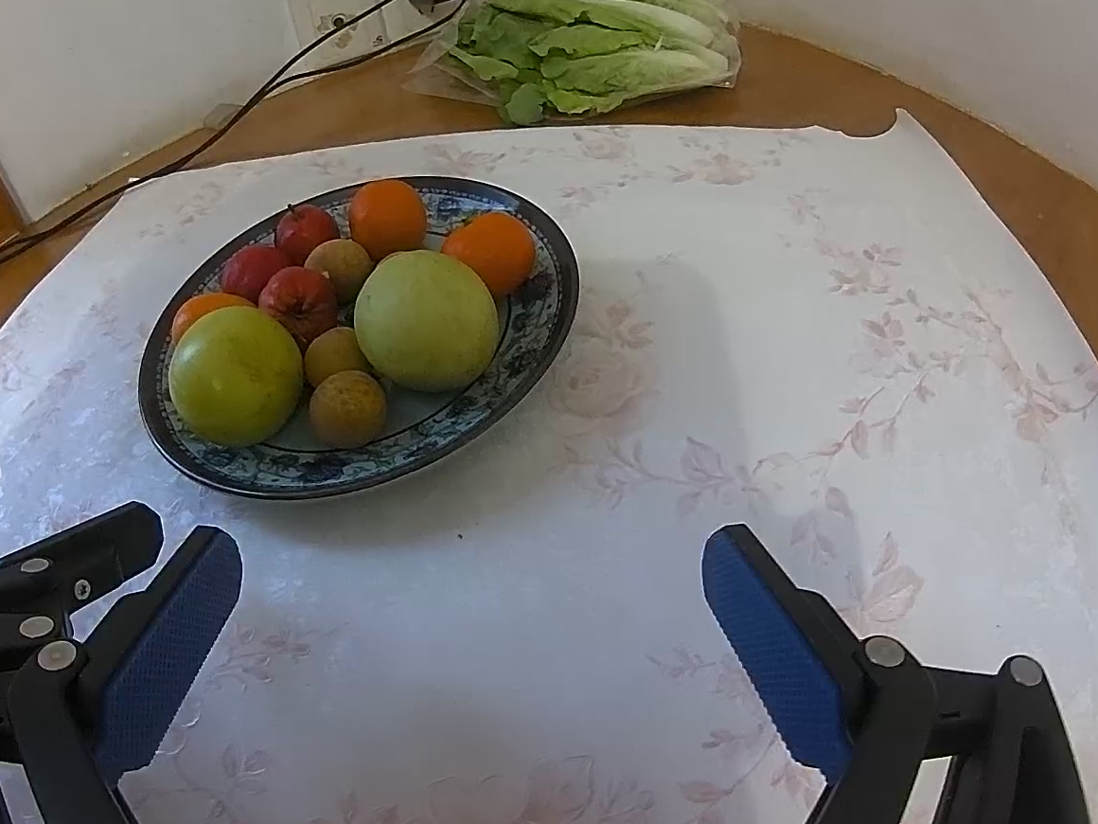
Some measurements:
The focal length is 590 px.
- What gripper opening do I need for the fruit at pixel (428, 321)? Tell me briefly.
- Around 0.045 m across.
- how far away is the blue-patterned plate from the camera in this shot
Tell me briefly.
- 0.178 m or so.
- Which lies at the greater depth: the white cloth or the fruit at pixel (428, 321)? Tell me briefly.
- The more distant is the fruit.
